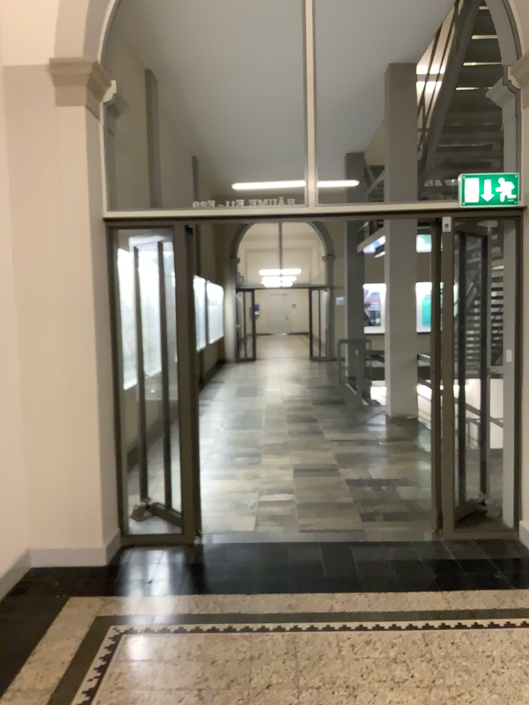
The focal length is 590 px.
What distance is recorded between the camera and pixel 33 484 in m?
3.57

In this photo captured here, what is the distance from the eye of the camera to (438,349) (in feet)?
12.8

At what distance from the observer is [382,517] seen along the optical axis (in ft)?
14.1

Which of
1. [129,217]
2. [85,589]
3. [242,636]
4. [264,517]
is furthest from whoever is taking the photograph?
[264,517]

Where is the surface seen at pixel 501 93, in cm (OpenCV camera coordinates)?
(156, -165, 389)

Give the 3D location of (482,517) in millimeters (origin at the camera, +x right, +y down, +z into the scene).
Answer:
(1568, 1240, 4250)

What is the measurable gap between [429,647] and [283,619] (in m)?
0.70

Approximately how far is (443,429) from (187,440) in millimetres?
1695

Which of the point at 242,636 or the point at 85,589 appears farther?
the point at 85,589

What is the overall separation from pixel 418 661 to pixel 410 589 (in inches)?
25.1

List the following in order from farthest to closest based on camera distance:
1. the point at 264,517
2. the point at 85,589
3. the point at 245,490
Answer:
1. the point at 245,490
2. the point at 264,517
3. the point at 85,589

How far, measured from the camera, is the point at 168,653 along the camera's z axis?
2666mm

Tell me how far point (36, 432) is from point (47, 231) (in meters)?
1.20

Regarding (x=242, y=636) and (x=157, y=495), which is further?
(x=157, y=495)

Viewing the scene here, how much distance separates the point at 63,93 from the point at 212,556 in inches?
114

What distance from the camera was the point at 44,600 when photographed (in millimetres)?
3154

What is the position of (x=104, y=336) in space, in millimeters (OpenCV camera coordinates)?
(-1005, -56, 3758)

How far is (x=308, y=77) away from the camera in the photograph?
3.72 meters

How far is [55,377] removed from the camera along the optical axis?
355 cm

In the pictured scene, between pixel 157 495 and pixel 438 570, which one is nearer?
pixel 438 570

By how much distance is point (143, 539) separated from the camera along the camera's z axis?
391 centimetres

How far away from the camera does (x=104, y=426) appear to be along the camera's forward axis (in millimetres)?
3705

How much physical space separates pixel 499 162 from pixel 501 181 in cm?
56
